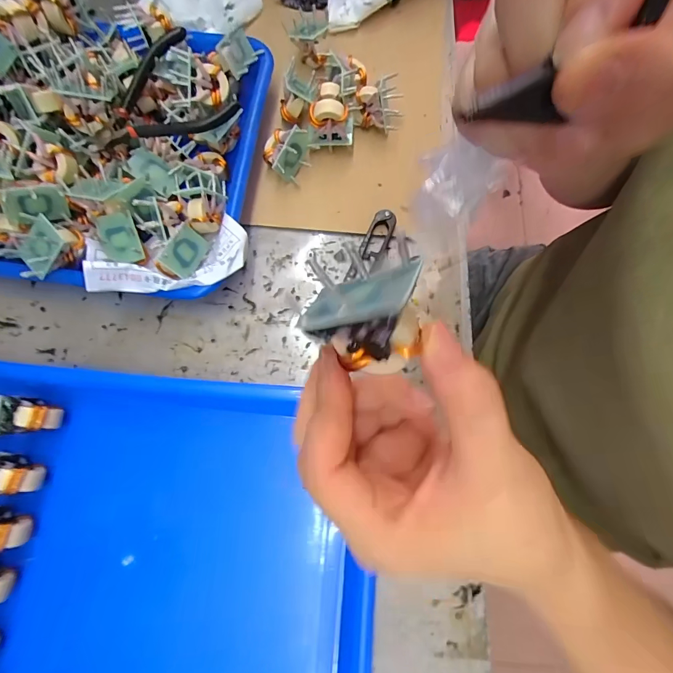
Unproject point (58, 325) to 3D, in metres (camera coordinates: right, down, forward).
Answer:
(-0.224, -0.009, 0.302)

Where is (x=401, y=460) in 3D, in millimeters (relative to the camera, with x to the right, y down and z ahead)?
(27, 51, 153)

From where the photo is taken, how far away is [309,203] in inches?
12.73

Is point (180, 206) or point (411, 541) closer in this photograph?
point (411, 541)

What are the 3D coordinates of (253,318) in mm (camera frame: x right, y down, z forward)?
(-67, -14, 301)

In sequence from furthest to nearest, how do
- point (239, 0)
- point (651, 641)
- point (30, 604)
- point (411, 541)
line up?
1. point (239, 0)
2. point (30, 604)
3. point (651, 641)
4. point (411, 541)

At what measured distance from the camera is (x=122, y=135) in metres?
0.286

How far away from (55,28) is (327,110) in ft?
0.772

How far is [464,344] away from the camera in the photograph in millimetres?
298

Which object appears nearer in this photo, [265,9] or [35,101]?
[35,101]

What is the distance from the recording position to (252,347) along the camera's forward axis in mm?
297

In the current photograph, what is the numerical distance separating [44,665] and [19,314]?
0.247m

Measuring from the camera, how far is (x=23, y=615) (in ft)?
0.809

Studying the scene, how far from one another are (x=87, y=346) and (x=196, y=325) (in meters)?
0.088

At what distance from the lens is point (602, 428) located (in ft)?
0.689

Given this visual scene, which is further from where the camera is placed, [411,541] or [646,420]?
[646,420]

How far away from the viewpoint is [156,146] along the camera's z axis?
31.6 cm

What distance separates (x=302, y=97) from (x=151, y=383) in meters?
0.260

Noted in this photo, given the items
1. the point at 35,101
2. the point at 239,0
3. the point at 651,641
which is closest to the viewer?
the point at 651,641

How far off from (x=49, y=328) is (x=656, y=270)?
1.331 feet

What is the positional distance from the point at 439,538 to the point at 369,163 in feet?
1.005

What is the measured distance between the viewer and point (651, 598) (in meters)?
0.201

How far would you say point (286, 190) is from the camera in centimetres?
32.7
